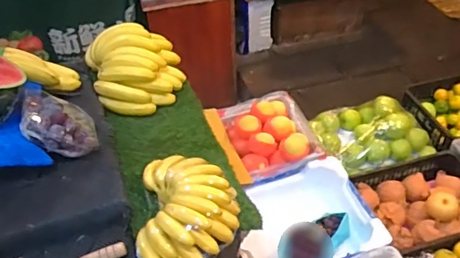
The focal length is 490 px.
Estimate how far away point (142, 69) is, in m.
1.175
